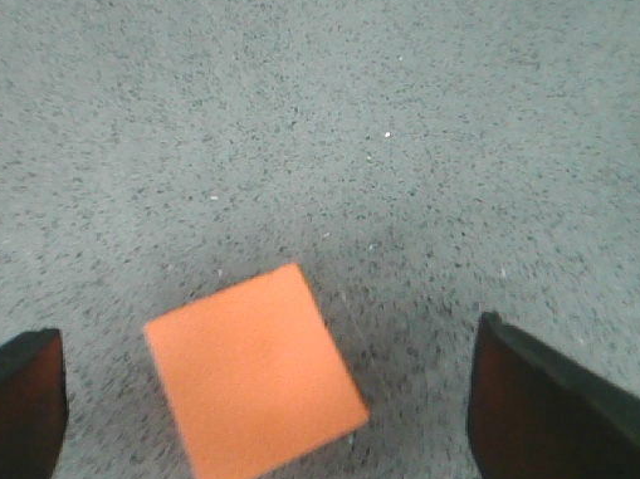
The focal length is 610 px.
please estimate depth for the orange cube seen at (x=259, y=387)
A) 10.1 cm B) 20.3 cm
B)
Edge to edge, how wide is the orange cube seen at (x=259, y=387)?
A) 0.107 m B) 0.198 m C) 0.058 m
C)
